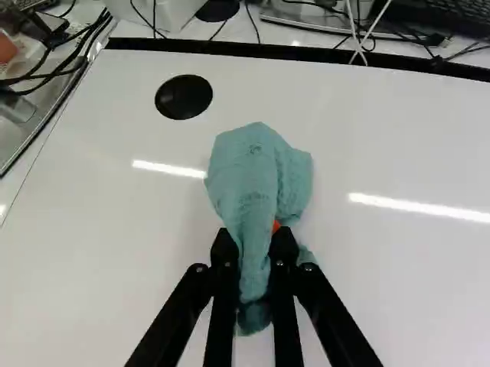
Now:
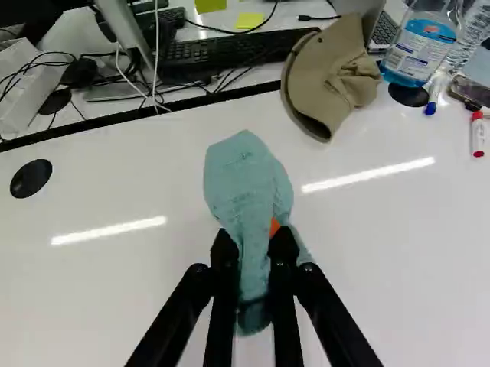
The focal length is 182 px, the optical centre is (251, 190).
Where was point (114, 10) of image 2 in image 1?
out of view
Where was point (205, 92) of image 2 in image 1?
[430, 56]
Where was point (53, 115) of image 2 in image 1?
[218, 24]
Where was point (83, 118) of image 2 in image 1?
[257, 40]
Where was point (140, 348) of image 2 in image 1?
on the gripper
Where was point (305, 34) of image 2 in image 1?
out of view
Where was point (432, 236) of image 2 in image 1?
out of view
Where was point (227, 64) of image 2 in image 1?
[463, 29]
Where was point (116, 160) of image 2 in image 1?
[301, 111]
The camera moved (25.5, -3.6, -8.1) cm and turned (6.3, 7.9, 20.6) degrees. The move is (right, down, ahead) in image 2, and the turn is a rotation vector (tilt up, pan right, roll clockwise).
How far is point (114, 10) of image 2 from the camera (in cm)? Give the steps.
Match in image 1: out of view, so can't triangulate
Estimated depth ~ 29.1 cm
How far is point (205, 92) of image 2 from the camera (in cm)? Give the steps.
Match in image 1: (430, 56)
Lens distortion: too large to triangulate
Estimated depth ~ 41.0 cm
